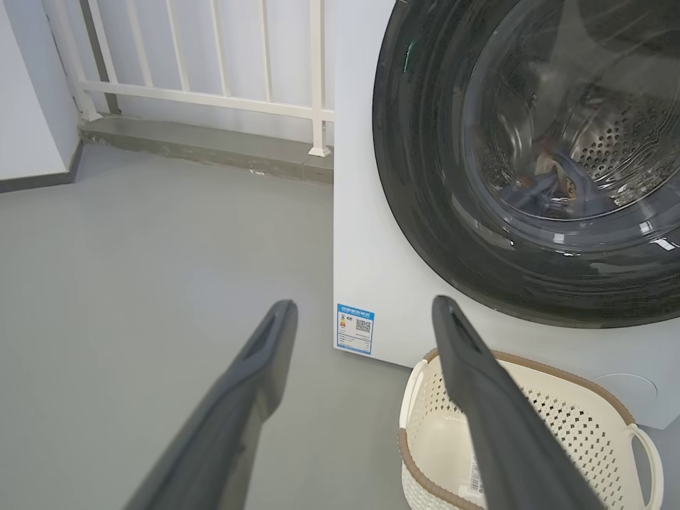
Q1. Assess if the spot at (673, 76) is at a larger distance from the camera than the spot at (629, 279). Write 1 for yes and 0 for no.
A1. 0

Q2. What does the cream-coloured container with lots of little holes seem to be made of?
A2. It seems to be made of plastic.

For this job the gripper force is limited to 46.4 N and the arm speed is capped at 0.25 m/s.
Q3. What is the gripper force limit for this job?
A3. The gripper force limit is 46.4 N.

Q4. What depth would a depth sensor at the camera report for the white washing machine @ (375, 233)? A rough figure will do. Don't use digits.
A4. forty-seven centimetres

Q5. Depth-wise, how much farther is the spot at (217, 227) than the spot at (460, 70)? A rough figure will do. Don't use digits.
A5. sixty-nine centimetres

Q6. Estimate the camera's range to the spot at (663, 101). A rough figure will do. Don't use digits.
A6. thirty centimetres

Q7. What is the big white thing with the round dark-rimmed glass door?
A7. It is a front-loading washing machine.

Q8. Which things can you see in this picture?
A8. I can see a washing machine, a perforated basket, a white railing, a grey floor and two dark gripper fingers.

